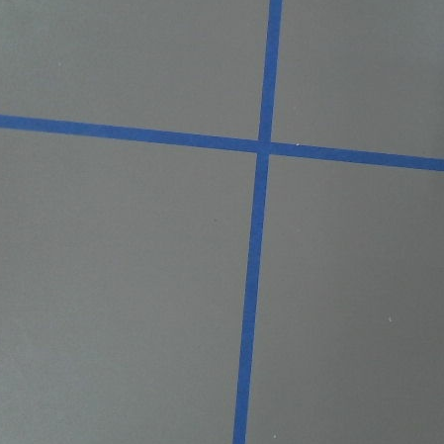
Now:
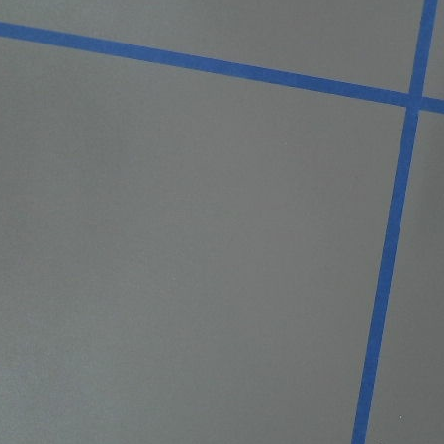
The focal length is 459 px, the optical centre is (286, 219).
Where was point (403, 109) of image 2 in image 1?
[255, 154]
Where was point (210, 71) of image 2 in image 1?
[70, 133]
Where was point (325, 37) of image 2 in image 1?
[176, 94]
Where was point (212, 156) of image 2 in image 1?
[78, 211]
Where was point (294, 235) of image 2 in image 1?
[162, 278]
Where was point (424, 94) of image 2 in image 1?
[272, 140]
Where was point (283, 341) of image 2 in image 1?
[159, 376]
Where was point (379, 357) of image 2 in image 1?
[251, 383]
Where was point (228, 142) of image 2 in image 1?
[93, 197]
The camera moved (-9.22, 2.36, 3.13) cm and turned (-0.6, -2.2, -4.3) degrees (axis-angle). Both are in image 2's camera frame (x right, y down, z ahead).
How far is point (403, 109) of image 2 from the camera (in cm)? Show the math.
In image 1: (255, 154)
Lens distortion: small
Without the rotation = (255, 154) rotated by (0.6, 2.2, 4.3) degrees = (278, 148)
Parallax in x = 278 - 403 = -125 px
Pixels from centre = 278 - 286 = -8 px
Depth = (focal length × move right - pixels from centre × move ahead) / parallax = (459 × (-9.22) - (-8) × 3.13) / (-125) = (-4231.98 - (-25.04)) / (-125) = -4206.94 / (-125) = 33.7 cm
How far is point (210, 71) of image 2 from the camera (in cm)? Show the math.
In image 1: (70, 133)
Lens distortion: small
Without the rotation = (70, 133) rotated by (0.6, 2.2, 4.3) degrees = (98, 114)
Parallax in x = 98 - 210 = -112 px
Pixels from centre = 98 - 286 = -188 px
Depth = (focal length × move right - pixels from centre × move ahead) / parallax = (459 × (-9.22) - (-188) × 3.13) / (-112) = (-4231.98 - (-588.44)) / (-112) = -3643.54 / (-112) = 32.5 cm
